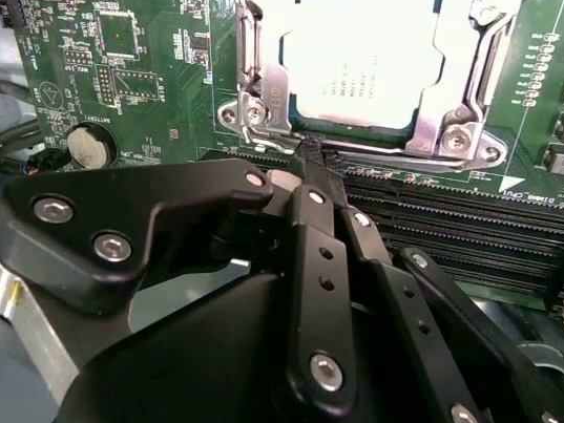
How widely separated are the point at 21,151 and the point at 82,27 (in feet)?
0.322

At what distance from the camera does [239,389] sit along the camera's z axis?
0.205ft

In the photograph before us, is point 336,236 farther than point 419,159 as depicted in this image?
No

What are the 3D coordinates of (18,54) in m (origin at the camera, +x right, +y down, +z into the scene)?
(-0.124, -0.074, 0.191)

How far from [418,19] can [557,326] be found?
128 mm

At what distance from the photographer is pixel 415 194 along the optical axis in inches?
6.01

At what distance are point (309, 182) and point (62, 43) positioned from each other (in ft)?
0.395

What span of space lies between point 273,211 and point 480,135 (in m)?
0.074

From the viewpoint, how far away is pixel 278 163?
0.163 metres

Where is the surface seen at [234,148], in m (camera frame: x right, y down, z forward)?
(-0.019, -0.025, 0.166)

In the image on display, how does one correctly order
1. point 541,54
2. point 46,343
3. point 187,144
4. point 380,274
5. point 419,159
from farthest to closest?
1. point 187,144
2. point 419,159
3. point 541,54
4. point 380,274
5. point 46,343

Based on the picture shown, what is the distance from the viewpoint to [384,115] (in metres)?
0.135

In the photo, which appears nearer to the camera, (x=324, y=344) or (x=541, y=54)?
(x=324, y=344)

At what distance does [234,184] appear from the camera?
0.104 m

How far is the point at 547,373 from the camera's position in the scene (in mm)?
146

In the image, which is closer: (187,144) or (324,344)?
(324,344)

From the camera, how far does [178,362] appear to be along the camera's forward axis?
0.062 m

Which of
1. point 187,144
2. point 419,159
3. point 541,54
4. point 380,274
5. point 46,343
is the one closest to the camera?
point 46,343

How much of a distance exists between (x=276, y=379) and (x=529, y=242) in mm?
122

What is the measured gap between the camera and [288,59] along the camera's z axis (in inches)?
5.27

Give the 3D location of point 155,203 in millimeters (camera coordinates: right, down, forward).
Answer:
(-26, -2, 85)

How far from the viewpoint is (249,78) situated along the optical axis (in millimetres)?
143

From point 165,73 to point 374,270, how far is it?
111 millimetres
